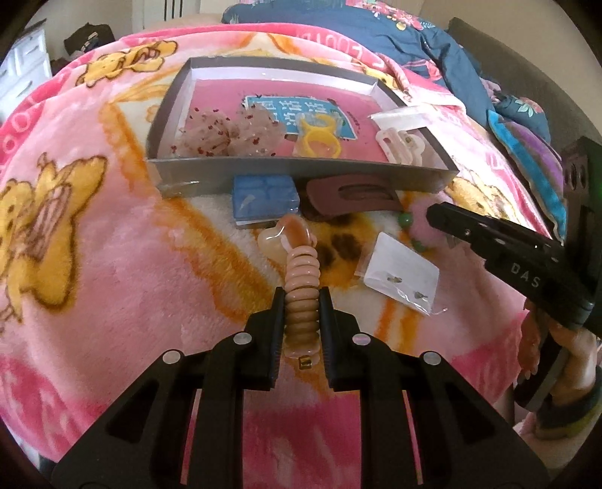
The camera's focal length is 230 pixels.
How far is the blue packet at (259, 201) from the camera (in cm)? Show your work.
True span ≈ 4.3 cm
Edge pixels: (231, 202), (299, 200)
Apparent span = √((299 - 231)² + (202 - 200)²) = 68 px
Depth = focal length · true span / apparent span = 230 · 4.3 / 68 = 14.5 cm
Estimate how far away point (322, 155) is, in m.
0.198
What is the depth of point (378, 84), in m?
0.314
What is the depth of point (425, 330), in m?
0.143
